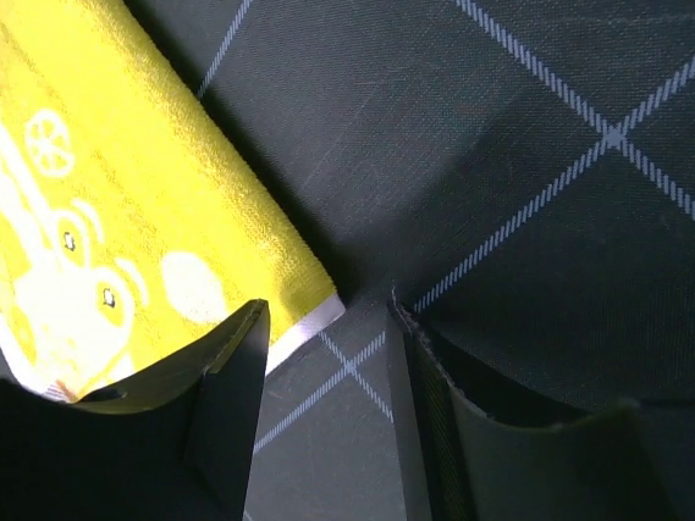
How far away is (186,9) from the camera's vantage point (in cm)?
16.3

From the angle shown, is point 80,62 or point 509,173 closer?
point 509,173

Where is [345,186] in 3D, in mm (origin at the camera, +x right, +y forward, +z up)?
(-1, 150, 23)

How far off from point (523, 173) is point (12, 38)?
0.229 meters

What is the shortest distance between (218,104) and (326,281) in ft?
0.242

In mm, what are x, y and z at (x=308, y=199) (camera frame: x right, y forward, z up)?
(-13, 158, 20)

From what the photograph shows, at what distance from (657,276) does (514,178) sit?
4.0 centimetres

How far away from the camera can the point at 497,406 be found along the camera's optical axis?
0.225 ft

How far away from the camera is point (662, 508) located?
3.2 cm

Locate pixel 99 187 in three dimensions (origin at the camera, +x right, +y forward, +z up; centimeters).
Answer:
(-10.8, 20.4, 3.2)

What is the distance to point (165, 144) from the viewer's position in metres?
0.174

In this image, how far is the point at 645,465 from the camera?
3.3 centimetres

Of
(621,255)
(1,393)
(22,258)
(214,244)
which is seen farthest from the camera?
(22,258)

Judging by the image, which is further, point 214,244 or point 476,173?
point 214,244

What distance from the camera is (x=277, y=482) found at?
20.7 cm

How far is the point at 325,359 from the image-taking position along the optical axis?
17.4cm

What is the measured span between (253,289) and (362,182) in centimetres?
5.8

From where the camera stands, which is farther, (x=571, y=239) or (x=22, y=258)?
(x=22, y=258)

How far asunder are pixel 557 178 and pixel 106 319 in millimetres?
208

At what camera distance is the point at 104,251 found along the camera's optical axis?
0.704ft

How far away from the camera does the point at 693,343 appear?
11.4 cm

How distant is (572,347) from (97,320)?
21.3 centimetres

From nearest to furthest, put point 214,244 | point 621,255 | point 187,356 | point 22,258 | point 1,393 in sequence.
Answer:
point 1,393 < point 187,356 < point 621,255 < point 214,244 < point 22,258
